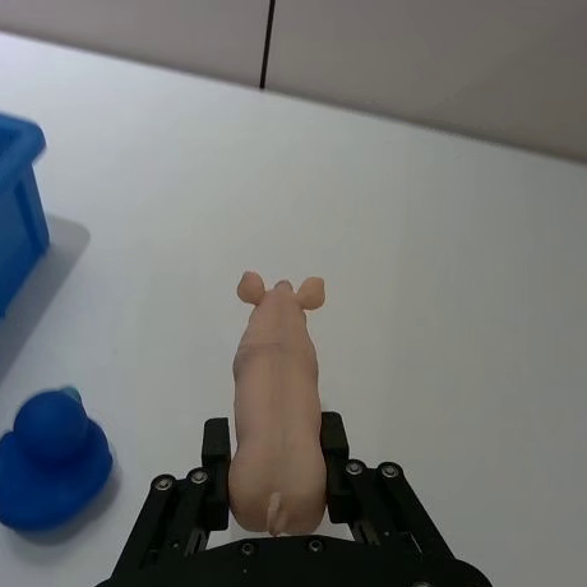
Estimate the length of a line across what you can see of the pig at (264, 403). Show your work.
Real span ≈ 2.8 cm
Edges: (234, 403), (320, 403)
Span in pixels = 320 - 234 = 86 px
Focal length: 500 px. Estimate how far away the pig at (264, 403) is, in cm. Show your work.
Depth = focal length * real span / span in pixels = 500 * 2.8 / 86 = 16.3 cm
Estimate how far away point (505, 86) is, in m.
0.408
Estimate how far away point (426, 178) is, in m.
0.394
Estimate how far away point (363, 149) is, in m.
0.407
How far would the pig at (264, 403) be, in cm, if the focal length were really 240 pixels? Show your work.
Depth = focal length * real span / span in pixels = 240 * 2.8 / 86 = 7.8 cm
